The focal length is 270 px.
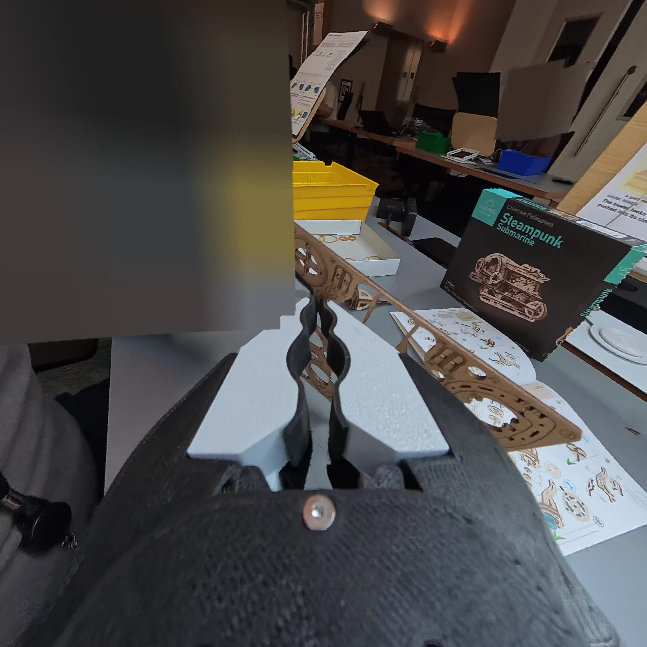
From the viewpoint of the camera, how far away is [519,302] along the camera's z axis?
1.257 ft

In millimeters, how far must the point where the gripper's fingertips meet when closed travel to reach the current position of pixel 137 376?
250

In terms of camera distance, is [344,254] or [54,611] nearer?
[54,611]

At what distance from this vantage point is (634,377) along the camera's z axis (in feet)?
1.231

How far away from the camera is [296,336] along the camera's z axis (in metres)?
0.104

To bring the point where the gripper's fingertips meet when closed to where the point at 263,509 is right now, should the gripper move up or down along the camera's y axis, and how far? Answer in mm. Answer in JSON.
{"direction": "down", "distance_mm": 48}

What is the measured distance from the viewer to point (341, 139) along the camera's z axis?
3.224m

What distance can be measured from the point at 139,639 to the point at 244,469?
27mm

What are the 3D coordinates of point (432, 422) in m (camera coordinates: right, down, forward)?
(0.028, 0.026, 0.071)

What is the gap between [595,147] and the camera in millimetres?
3311

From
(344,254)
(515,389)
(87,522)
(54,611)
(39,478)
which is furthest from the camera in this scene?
(344,254)

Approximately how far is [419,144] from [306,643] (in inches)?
106.77

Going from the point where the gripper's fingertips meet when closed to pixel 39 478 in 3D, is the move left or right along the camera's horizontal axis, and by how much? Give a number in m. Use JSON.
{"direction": "left", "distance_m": 0.233}

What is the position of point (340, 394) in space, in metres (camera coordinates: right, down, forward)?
(0.005, 0.021, 0.079)

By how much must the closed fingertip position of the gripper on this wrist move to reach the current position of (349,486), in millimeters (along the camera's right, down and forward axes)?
(24, 152, 79)

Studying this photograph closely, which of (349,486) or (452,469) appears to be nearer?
(452,469)

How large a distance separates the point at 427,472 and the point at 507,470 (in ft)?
0.059

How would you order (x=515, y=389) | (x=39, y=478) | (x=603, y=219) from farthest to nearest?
(x=603, y=219) → (x=39, y=478) → (x=515, y=389)

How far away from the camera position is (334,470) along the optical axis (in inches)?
9.45

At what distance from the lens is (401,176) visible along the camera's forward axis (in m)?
2.528

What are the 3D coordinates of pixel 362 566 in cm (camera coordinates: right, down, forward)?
(0.6, 3.9, 4.4)

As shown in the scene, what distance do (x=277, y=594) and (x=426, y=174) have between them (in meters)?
2.740

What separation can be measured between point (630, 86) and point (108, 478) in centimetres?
525.1

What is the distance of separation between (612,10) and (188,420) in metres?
5.337

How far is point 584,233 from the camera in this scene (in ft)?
1.001

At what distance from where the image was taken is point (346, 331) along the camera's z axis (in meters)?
0.107

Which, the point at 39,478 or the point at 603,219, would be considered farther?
the point at 603,219
